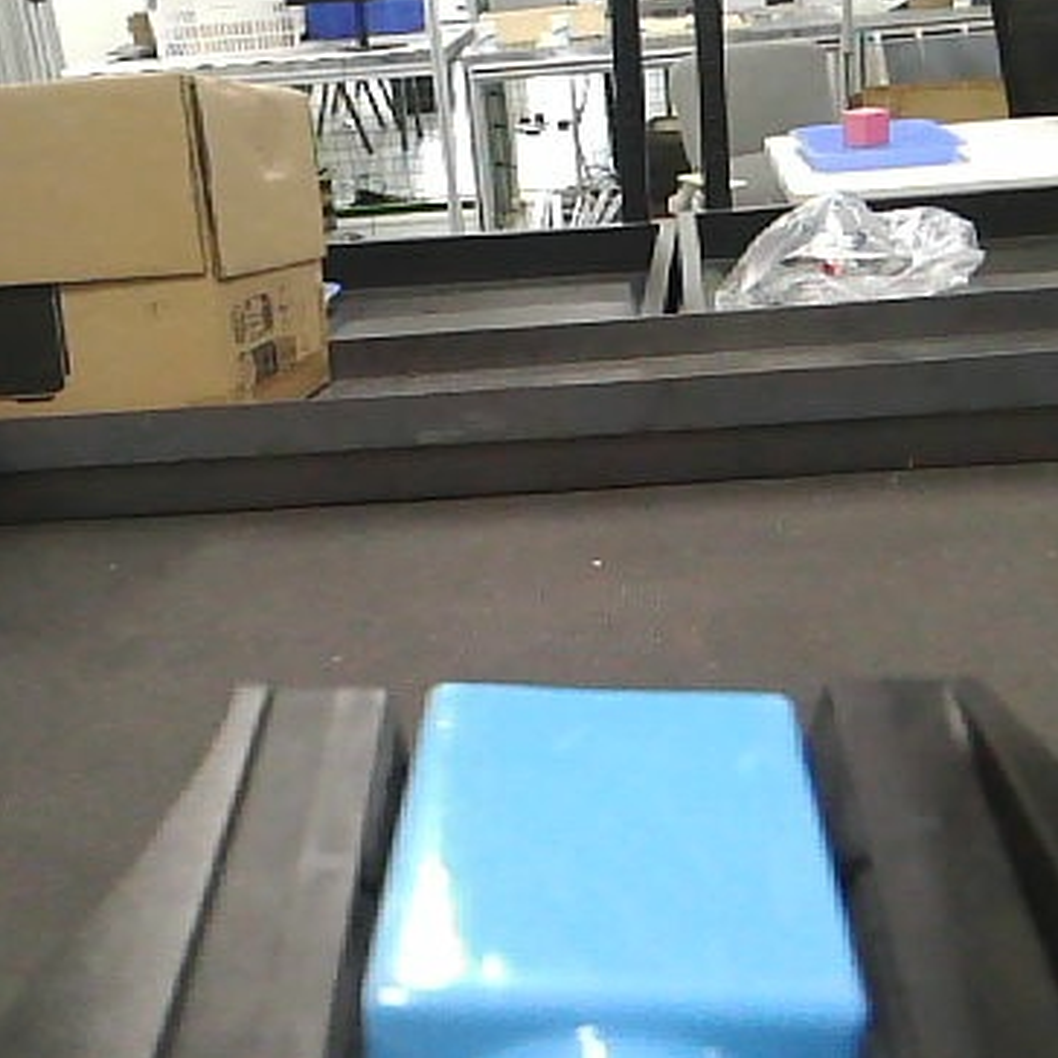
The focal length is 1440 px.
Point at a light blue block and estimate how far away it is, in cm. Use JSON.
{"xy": [608, 867], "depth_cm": 8.5}
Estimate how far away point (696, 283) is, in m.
1.577
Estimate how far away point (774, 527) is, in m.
0.857
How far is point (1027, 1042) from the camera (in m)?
0.076
